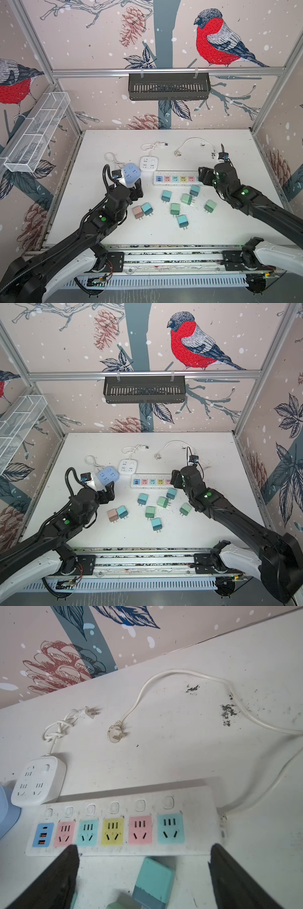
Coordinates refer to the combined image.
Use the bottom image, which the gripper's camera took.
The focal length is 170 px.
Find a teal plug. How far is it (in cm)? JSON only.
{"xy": [154, 878], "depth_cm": 20.9}
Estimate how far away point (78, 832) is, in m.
0.260
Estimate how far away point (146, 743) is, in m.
0.333
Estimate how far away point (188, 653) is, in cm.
41.2
